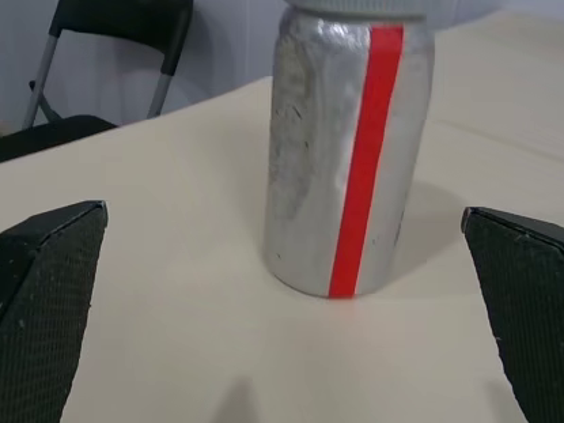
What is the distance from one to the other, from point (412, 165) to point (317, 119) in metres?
0.04

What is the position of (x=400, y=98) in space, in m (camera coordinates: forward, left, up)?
(0.174, -0.038, 0.037)

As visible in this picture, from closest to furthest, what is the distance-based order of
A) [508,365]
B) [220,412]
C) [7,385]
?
1. [7,385]
2. [508,365]
3. [220,412]

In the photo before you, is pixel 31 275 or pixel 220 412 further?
pixel 220 412

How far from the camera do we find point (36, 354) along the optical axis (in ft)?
0.23

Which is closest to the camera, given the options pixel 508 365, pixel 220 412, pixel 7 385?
pixel 7 385

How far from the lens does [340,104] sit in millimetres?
172

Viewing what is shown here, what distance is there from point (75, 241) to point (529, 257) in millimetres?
71

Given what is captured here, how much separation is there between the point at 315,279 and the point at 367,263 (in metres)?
0.02

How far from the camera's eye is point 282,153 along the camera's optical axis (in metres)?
0.19

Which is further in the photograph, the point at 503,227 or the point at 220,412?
the point at 220,412

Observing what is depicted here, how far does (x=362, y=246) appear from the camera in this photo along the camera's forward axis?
0.20 m

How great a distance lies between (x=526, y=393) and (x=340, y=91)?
0.11m

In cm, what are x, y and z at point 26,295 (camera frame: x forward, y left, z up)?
(6.7, 3.2, -1.1)

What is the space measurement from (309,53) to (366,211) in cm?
5.9

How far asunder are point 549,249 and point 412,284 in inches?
5.10

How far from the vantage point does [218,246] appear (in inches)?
8.73

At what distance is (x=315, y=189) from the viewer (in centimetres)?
18.9

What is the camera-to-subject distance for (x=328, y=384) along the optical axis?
16.5 centimetres

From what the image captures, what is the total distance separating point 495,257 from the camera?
9.5cm

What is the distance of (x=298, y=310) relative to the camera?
0.632 feet

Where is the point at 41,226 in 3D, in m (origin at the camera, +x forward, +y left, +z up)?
(0.081, 0.037, -0.002)
